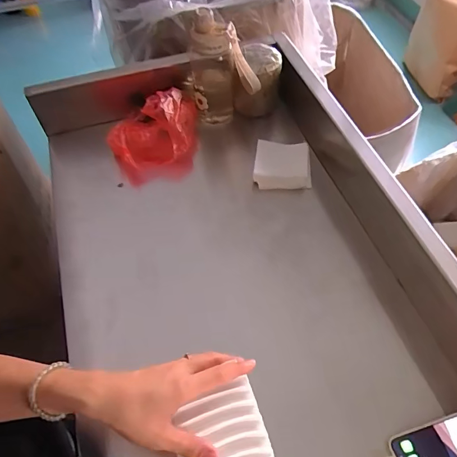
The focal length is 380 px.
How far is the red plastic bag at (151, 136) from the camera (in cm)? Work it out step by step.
Edges: (155, 92), (154, 178)
True size ≈ 16.5 cm
Size in pixels = √((155 - 154)² + (178 - 92)²) = 86 px
Distance = focal length · true size / size in pixels = 380 · 16.5 / 86 = 72.9 cm
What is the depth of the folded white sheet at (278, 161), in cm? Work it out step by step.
Edges: (254, 164), (310, 164)
True size ≈ 10.4 cm
Size in pixels = 310 - 254 = 56 px
Distance = focal length · true size / size in pixels = 380 · 10.4 / 56 = 70.6 cm
